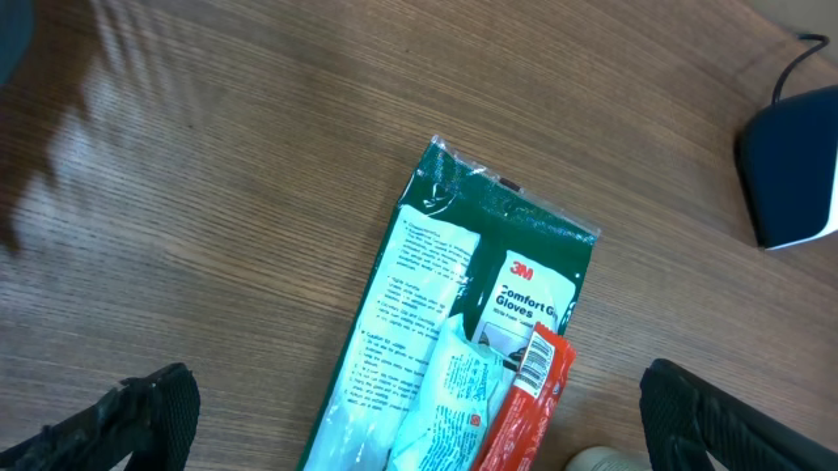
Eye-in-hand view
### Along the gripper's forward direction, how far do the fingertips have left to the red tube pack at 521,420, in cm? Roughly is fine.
8 centimetres

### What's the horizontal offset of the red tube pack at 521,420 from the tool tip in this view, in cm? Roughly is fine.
right by 5 centimetres

